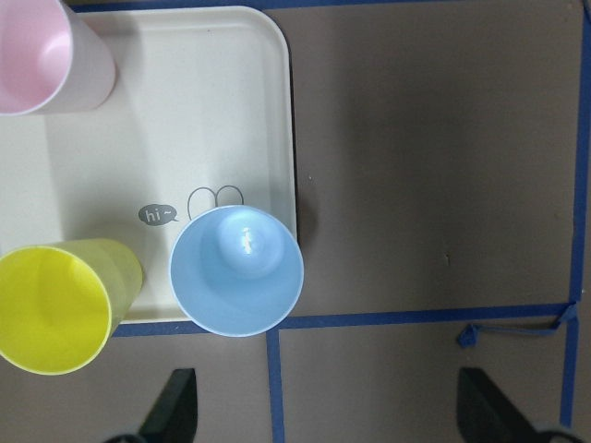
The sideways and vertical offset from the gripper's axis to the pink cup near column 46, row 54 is 17.3 cm left and 15.3 cm up.
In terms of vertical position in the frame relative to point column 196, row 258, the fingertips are further down.
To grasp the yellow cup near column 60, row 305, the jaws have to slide left.
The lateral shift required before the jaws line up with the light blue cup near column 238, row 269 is 5.4 cm left.
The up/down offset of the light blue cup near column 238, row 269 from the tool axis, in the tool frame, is 1.0 cm up.
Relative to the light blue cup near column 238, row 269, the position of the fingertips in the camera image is lower.
